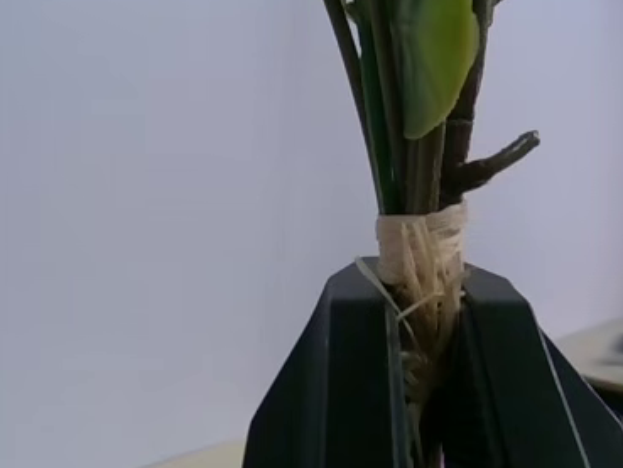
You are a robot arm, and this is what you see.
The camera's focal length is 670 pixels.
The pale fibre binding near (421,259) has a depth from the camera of 78 mm.
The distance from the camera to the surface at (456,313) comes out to 78 mm.
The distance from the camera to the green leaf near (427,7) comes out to 74 mm.
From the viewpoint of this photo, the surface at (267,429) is 65 mm away.
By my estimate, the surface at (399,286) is 78 mm from the camera.
